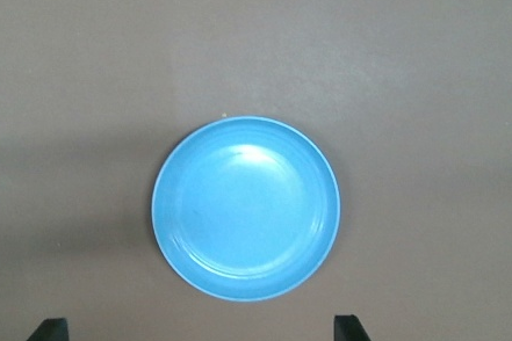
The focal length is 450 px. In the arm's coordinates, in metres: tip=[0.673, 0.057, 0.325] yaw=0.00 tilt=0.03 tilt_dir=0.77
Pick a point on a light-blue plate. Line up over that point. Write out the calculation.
Light-blue plate: at (245, 202)
Going straight down, the gripper lands at: (211, 189)
Offset right in the picture ≈ 0.036 m
Offset up in the picture ≈ -0.014 m
Picture right, in the arm's axes = (cos(yaw), sin(yaw)) = (cos(0.00), sin(0.00)) = (1.000, 0.000)
Picture up, in the arm's axes = (-sin(yaw), cos(yaw)) = (0.000, 1.000)
Move = offset right × picture right + offset up × picture up = 0.036 × (1.000, 0.000) + (-0.014) × (0.000, 1.000) = (0.036, -0.014) m
Target = tip + move = (0.673, 0.057) + (0.036, -0.014) = (0.709, 0.043) m
Length of the move = √(0.036² + (-0.014)²) = 0.039 m
Lined up before moving (within 0.02 m)? 0.039 ≥ 0.02, so no
